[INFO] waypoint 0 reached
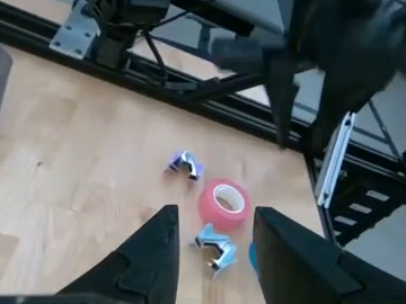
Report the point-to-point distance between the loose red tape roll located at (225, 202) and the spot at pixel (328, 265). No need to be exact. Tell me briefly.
Just about 38 cm.
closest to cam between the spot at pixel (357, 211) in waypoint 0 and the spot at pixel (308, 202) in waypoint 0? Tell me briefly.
Looks like the spot at pixel (308, 202) in waypoint 0.
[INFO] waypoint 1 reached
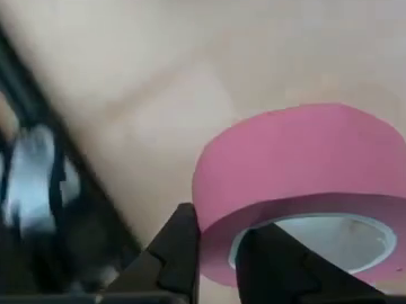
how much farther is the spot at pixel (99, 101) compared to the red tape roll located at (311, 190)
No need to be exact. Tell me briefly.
Looks like 19 cm.
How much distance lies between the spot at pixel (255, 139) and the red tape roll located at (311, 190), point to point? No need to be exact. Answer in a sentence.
That's roughly 2 cm.
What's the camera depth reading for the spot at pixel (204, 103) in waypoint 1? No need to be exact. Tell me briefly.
About 25 cm from the camera.
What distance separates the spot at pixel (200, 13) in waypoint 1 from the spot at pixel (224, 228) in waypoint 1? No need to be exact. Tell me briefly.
Roughly 19 cm in a straight line.
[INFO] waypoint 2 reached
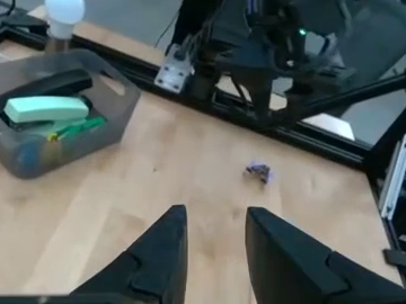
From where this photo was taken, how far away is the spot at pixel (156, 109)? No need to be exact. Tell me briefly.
64 cm, roughly.
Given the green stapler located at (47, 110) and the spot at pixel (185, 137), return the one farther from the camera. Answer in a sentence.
It would be the spot at pixel (185, 137).
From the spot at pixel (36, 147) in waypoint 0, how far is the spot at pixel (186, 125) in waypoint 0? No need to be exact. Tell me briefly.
Approximately 22 cm.
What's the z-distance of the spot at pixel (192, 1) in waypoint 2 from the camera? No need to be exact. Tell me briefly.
86 cm, roughly.
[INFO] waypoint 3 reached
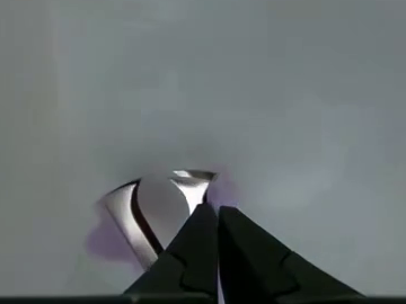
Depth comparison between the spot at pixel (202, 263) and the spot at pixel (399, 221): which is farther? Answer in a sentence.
I'd go with the spot at pixel (399, 221).
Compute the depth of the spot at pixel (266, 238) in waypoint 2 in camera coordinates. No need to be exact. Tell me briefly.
Maybe 9 cm.
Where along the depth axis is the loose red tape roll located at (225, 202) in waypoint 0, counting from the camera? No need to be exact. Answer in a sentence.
I'd estimate 45 cm.
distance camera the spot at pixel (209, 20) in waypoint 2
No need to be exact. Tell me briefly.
Around 58 cm.
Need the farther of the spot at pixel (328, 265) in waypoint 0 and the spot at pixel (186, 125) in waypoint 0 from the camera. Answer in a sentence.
The farther one is the spot at pixel (186, 125) in waypoint 0.
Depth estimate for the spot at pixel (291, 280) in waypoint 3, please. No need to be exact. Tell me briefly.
Estimated at 6 cm.
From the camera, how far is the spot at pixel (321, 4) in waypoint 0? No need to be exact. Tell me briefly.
Maybe 28 cm.
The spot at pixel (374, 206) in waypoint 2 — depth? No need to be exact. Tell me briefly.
Roughly 65 cm from the viewpoint.
